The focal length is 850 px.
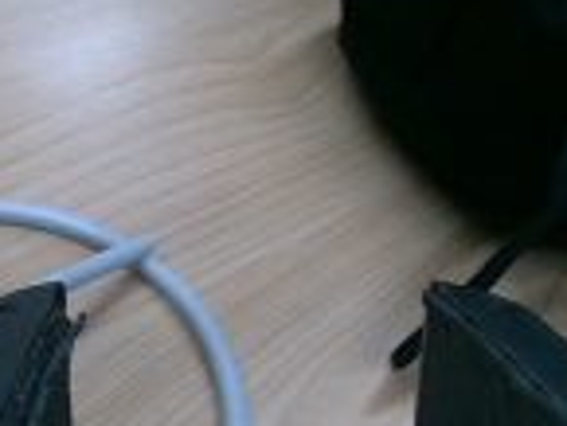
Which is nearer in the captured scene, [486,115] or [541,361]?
[541,361]

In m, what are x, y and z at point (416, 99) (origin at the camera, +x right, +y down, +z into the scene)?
(0.037, -0.032, 0.260)

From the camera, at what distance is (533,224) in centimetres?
23.2

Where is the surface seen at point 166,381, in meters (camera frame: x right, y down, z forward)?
(-0.029, 0.041, 0.202)

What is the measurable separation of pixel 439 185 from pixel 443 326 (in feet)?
0.579

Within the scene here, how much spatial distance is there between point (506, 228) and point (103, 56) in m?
0.141

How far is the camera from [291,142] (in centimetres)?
27.4

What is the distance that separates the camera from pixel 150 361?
0.205 metres

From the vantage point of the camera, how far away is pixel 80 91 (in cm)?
27.4

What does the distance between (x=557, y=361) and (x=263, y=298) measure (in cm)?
14.5

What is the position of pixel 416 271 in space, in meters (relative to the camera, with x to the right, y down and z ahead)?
(0.036, 0.017, 0.244)

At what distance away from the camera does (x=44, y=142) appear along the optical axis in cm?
25.5

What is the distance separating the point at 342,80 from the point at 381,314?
0.101 meters

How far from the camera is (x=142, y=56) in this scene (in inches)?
11.53

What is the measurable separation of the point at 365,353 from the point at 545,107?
0.250 ft

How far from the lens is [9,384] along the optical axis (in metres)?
0.075

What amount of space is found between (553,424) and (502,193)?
17.6cm

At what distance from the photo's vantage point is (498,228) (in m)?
0.261

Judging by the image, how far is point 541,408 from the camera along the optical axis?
7.8cm
